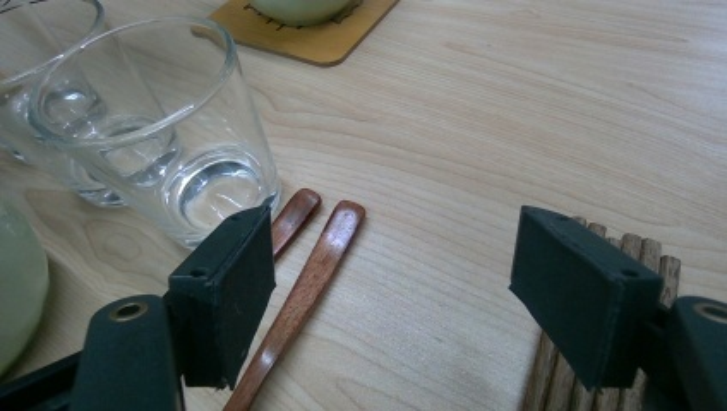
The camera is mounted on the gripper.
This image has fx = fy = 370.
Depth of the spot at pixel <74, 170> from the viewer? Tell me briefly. Its depth is about 19.1 cm.
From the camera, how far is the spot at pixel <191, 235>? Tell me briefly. Roughly 17.8 cm from the viewpoint.
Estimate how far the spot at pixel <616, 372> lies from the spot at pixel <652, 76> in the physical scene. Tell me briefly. Somewhere around 23.0 cm.
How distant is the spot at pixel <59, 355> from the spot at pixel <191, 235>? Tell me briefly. roughly 7.5 cm
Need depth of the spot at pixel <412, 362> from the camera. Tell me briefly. 14.8 cm or so.
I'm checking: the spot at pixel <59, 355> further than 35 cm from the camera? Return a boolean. false
